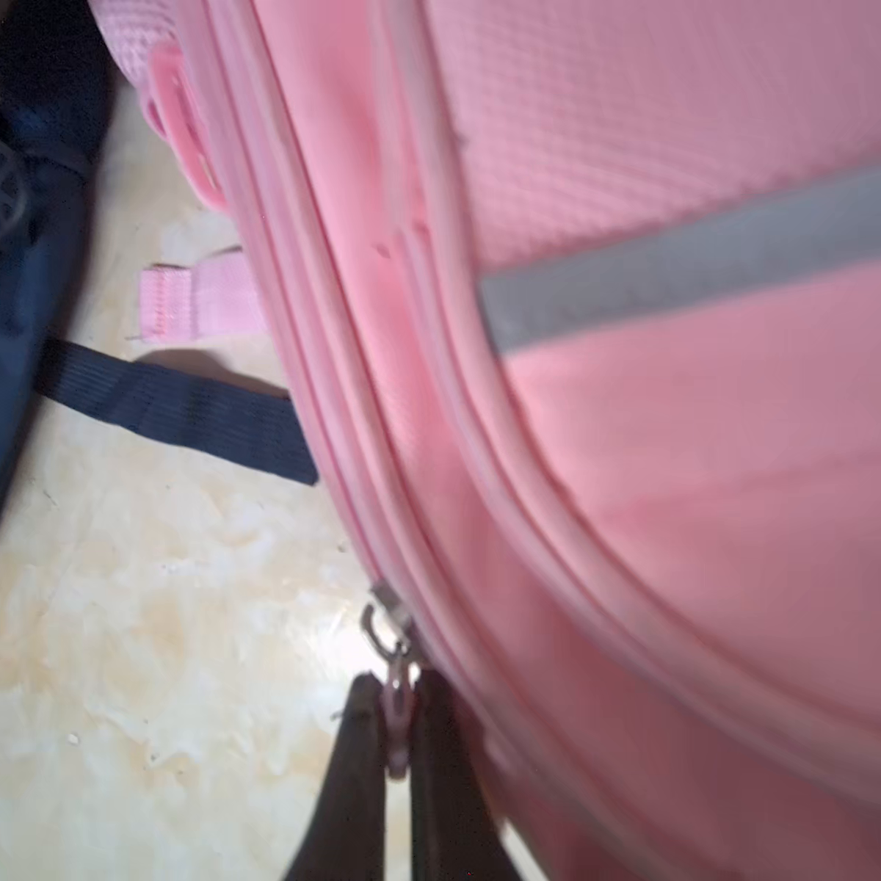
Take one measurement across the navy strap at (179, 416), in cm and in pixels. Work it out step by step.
Actual size ≈ 2.4 cm
Endpoints: (172, 443), (191, 375)
Size in the image = √((191 - 172)² + (443 - 375)²) = 71 px
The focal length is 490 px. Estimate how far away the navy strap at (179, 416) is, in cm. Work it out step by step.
Depth = focal length × actual size / size in the image = 490 × 2.4 / 71 = 16.6 cm
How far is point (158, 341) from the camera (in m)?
0.188
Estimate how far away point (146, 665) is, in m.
0.195
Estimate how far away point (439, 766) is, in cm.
7.2
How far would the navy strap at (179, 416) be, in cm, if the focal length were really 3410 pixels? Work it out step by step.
Depth = focal length × actual size / size in the image = 3410 × 2.4 / 71 = 115.3 cm
